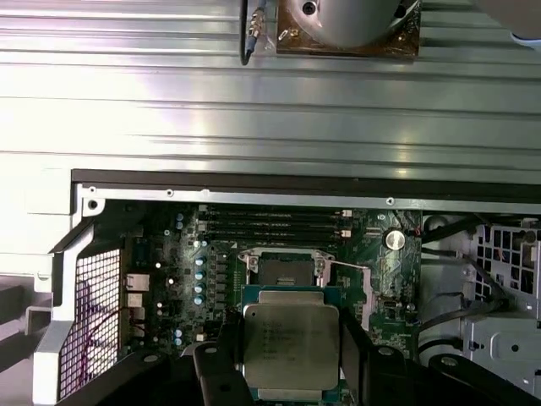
So how far away from us is the spot at pixel (513,256) in this picture? Measure in centimeters. No need to be exact. Use a full sentence. The range from the camera to the spot at pixel (513,256) is 30 centimetres.
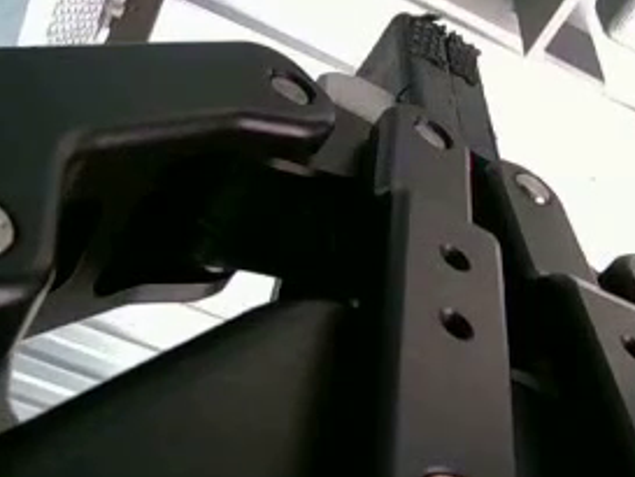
So how far away from us is the spot at pixel (403,254) in this picture? Measure in centimeters. No need to be exact. Use a full sentence. The range from the camera to the spot at pixel (403,254) is 10 centimetres.
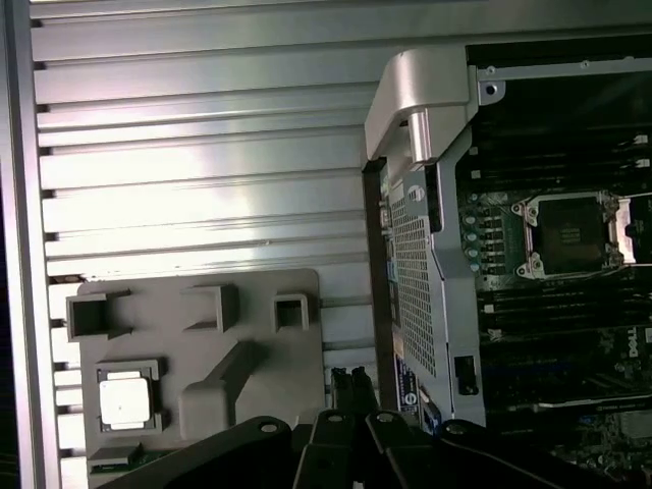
So how far away from us is the spot at pixel (24,280) in this picture? Measure in centimeters. No need to be exact. Use a full sentence. The range from the camera to the spot at pixel (24,280) is 37 centimetres.
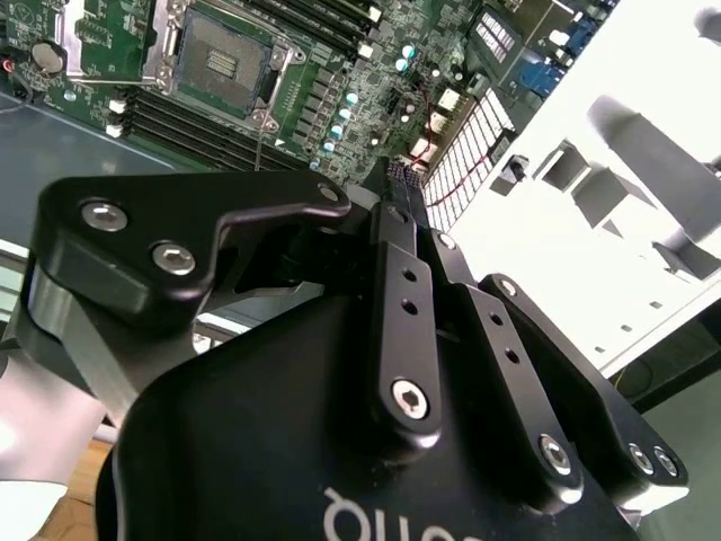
So how far away from us is the spot at pixel (163,100) in this picture? Measure in centimeters. No need to be exact. Use a full sentence. The range from the camera to the spot at pixel (163,100) is 33 centimetres.
